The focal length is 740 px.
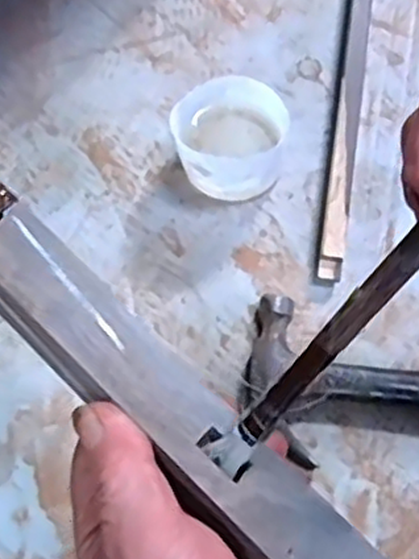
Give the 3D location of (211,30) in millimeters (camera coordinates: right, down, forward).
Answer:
(2, -247, 721)

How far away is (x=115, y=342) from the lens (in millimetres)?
292

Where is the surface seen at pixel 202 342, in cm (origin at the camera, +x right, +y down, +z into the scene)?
(-0.5, 5.2, 64.5)

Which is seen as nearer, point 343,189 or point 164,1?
point 343,189

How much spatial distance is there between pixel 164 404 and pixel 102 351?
0.101ft

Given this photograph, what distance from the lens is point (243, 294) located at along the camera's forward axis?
0.654 metres

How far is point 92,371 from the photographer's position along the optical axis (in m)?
0.284

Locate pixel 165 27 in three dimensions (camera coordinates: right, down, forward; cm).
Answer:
(-4.4, -25.3, 72.7)

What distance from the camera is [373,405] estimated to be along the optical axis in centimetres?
60.8

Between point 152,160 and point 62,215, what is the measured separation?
0.315ft

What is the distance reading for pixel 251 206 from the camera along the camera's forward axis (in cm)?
67.5

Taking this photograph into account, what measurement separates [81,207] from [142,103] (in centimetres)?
11.7

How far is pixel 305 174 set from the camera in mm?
673

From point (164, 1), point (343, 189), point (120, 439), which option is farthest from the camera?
point (164, 1)

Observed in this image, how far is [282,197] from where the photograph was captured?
2.210 feet

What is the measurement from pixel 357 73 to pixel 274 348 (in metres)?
0.281

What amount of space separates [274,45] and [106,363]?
0.510 m

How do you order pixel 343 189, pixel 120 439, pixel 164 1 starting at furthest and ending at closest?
1. pixel 164 1
2. pixel 343 189
3. pixel 120 439

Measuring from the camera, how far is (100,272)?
66.0 centimetres

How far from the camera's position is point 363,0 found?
703 mm

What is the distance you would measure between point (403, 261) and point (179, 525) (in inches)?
4.53
